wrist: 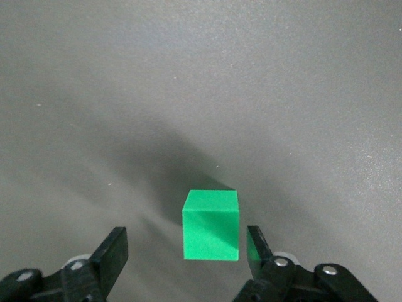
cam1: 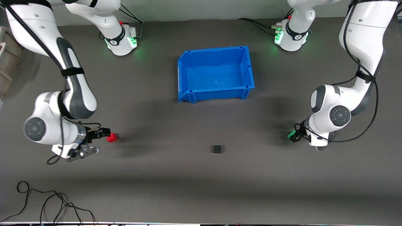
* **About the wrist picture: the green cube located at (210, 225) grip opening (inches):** 1.4
